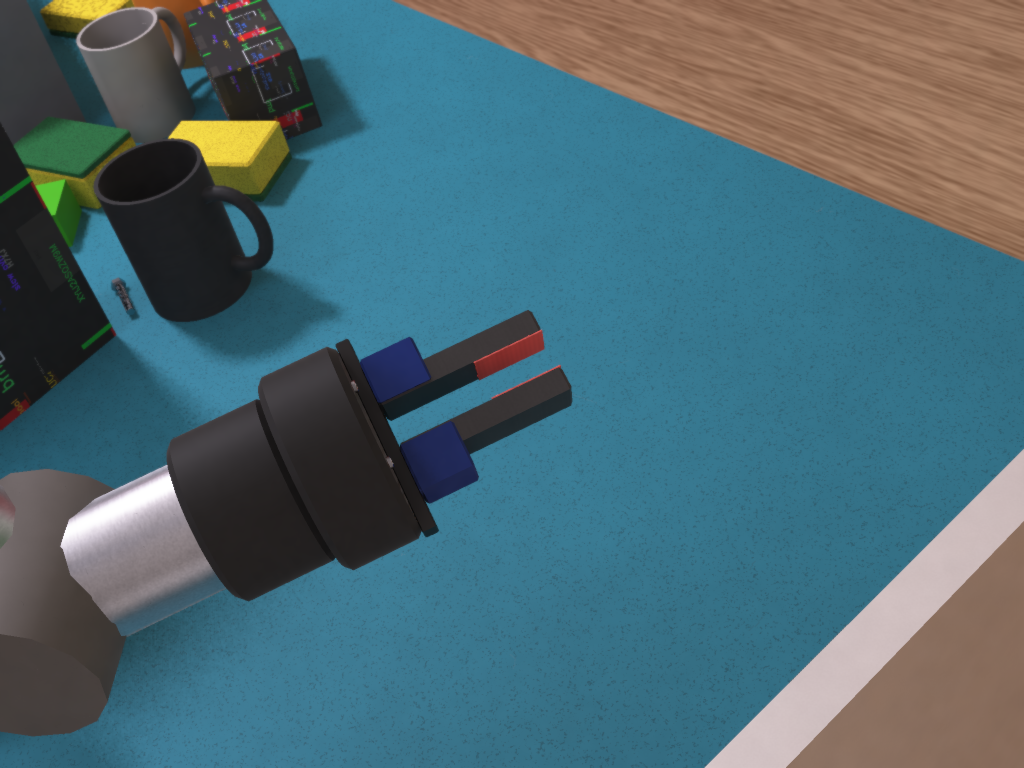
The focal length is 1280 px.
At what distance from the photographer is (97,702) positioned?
47.5 cm

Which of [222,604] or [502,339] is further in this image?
[222,604]

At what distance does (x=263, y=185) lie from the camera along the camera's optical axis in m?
0.95

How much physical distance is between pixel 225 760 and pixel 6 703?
6.25 inches

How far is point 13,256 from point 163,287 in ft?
0.32

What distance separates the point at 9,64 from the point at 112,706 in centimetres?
59.2

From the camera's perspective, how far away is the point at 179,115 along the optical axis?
1049 mm

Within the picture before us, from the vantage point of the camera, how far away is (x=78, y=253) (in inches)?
37.49

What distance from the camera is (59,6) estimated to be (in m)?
1.21

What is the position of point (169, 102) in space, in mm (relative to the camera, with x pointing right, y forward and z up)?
(-279, 1037, 229)

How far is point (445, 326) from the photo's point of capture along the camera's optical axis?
813 mm

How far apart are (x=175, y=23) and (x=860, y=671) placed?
847 millimetres

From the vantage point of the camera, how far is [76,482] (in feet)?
1.63

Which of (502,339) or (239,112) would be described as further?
(239,112)

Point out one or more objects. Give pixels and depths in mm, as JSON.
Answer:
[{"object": "box", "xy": [253, 65], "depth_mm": 963}, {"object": "mug", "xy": [180, 228], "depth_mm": 818}]

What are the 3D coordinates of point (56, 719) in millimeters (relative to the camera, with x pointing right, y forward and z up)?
(-173, 485, -128)

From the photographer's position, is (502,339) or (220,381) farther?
(220,381)

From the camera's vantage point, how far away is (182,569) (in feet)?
1.57
